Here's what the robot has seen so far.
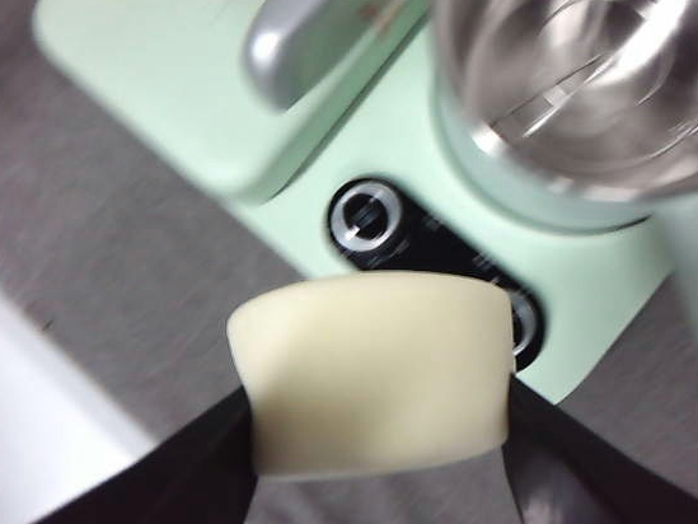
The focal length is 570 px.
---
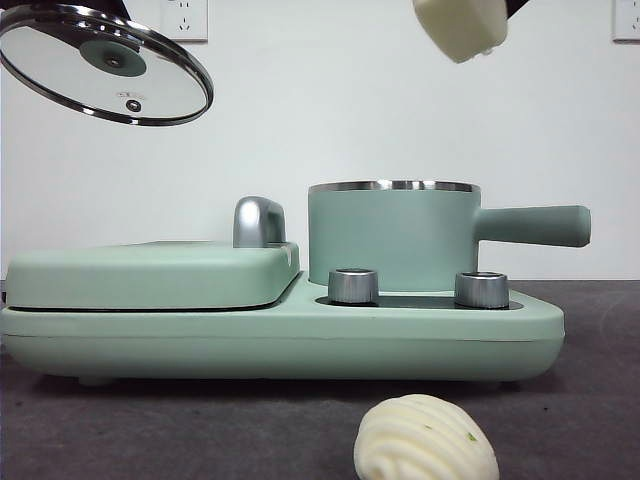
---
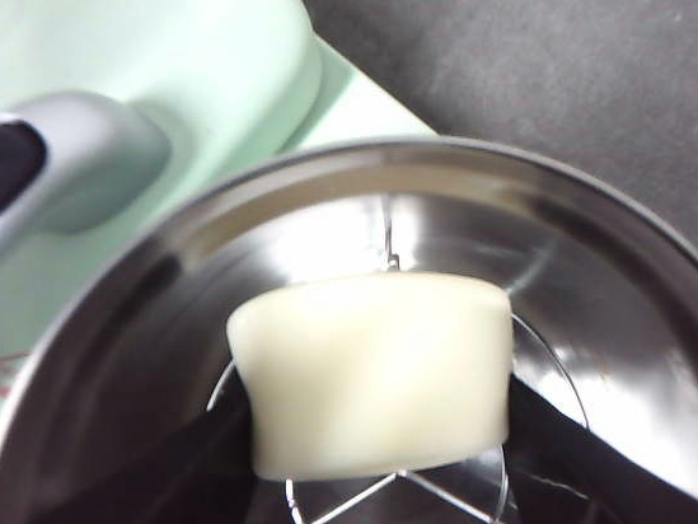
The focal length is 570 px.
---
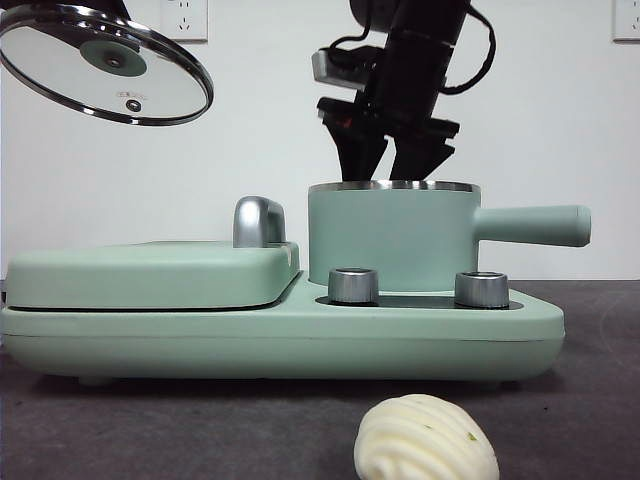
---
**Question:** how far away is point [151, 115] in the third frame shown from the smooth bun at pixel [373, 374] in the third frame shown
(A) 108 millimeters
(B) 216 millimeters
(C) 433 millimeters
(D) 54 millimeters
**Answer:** A

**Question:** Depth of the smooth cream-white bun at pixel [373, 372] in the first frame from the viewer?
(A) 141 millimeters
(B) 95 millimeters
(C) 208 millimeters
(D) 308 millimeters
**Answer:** B

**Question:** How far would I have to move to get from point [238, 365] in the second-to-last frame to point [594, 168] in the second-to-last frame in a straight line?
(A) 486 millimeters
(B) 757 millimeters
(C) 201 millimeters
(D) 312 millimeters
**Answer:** C

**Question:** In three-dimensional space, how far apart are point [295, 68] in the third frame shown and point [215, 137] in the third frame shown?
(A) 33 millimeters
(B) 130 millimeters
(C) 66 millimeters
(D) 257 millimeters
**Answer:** A

